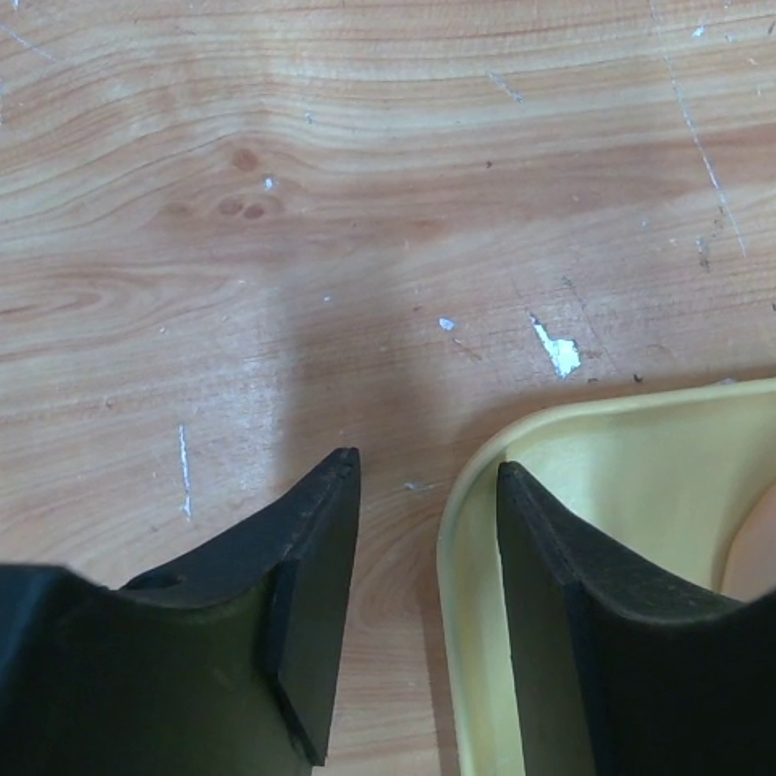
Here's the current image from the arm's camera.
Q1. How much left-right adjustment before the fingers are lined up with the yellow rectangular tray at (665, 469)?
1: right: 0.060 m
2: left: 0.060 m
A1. 1

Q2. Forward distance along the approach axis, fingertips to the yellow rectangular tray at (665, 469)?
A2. 0.007 m

